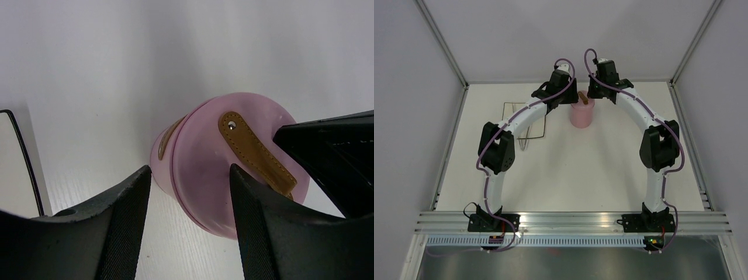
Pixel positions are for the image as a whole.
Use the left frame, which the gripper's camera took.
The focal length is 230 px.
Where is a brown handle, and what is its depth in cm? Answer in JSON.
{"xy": [254, 151], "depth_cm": 15.2}
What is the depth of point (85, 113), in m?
0.274
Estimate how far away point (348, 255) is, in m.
0.042
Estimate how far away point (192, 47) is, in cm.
31.9
